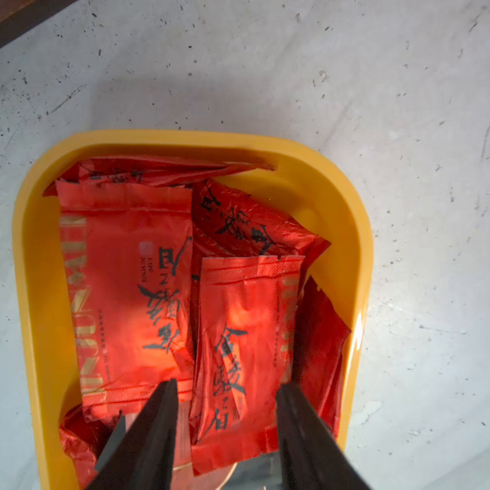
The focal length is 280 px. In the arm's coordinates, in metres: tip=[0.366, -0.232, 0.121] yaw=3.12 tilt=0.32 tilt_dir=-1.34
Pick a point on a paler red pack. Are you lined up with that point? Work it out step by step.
Paler red pack: at (249, 286)
Where the gripper would land: (236, 344)
Gap right in the image ≈ 0.006 m
Gap up in the image ≈ 0.024 m
Image right, in the arm's axes = (cos(yaw), sin(yaw)) = (cos(3.12), sin(3.12)) = (-1.000, 0.022)
Image up, in the arm's axes = (-sin(yaw), cos(yaw)) = (-0.022, -1.000)
Move = gap right · image right + gap up · image up = 0.006 · (-1.000, 0.022) + 0.024 · (-0.022, -1.000) = (-0.007, -0.024) m
New position = tip + move = (0.366, -0.232) + (-0.007, -0.024) = (0.359, -0.256) m
Length of the move = √((-0.007)² + (-0.024)²) = 0.025 m
Lined up (within 0.02 m)? 0.025 ≥ 0.02, so no
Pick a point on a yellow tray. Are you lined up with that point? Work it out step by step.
Yellow tray: at (341, 217)
Where the gripper would land: (236, 344)
Gap right in the image ≈ 0.048 m
Gap up in the image ≈ 0.055 m
Image right, in the arm's axes = (cos(yaw), sin(yaw)) = (cos(3.12), sin(3.12)) = (-1.000, 0.022)
Image up, in the arm's axes = (-sin(yaw), cos(yaw)) = (-0.022, -1.000)
Move = gap right · image right + gap up · image up = 0.048 · (-1.000, 0.022) + 0.055 · (-0.022, -1.000) = (-0.049, -0.054) m
New position = tip + move = (0.366, -0.232) + (-0.049, -0.054) = (0.317, -0.286) m
Length of the move = √((-0.049)² + (-0.054)²) = 0.073 m
Lined up (within 0.02 m)? 0.073 ≥ 0.02, so no
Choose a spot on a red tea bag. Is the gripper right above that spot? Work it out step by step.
Red tea bag: at (323, 332)
Where the gripper would land: (236, 344)
Gap right in the image ≈ 0.043 m
Gap up in the image ≈ 0.001 m
Image right, in the arm's axes = (cos(yaw), sin(yaw)) = (cos(3.12), sin(3.12)) = (-1.000, 0.022)
Image up, in the arm's axes = (-sin(yaw), cos(yaw)) = (-0.022, -1.000)
Move = gap right · image right + gap up · image up = 0.043 · (-1.000, 0.022) + 0.001 · (-0.022, -1.000) = (-0.043, 0.000) m
New position = tip + move = (0.366, -0.232) + (-0.043, 0.000) = (0.323, -0.232) m
Length of the move = √((-0.043)² + 0.000²) = 0.043 m
Lined up (within 0.02 m)? 0.043 ≥ 0.02, so no
